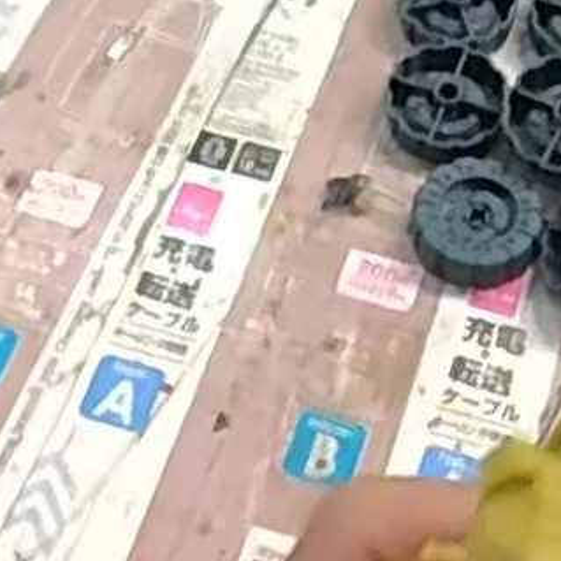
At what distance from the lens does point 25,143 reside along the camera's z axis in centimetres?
41.0

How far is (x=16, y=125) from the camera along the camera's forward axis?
0.414 m

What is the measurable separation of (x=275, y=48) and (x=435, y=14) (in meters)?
0.055

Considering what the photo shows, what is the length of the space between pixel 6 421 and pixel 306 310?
0.292 ft

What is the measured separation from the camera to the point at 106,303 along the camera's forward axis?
37.7cm

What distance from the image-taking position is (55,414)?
0.362 metres

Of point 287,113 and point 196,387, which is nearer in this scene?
point 196,387

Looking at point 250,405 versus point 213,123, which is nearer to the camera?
point 250,405

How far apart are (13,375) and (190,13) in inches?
5.47

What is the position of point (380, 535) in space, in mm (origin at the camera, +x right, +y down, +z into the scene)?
(17, 43, 216)

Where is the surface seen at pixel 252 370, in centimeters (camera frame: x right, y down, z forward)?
(-0.8, 2.5, 36.5)

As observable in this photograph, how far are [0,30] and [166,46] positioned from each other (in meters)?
0.058

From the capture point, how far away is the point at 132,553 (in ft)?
1.126

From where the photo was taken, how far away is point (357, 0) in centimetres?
42.8

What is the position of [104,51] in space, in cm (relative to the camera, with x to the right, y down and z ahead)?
(-5.8, -7.6, 42.5)

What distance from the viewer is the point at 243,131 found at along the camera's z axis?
1.325 feet

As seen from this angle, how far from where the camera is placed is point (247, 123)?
40.5 cm

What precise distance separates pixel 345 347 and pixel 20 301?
9.7 cm

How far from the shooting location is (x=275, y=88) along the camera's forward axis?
41.2 centimetres

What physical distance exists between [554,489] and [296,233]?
216mm
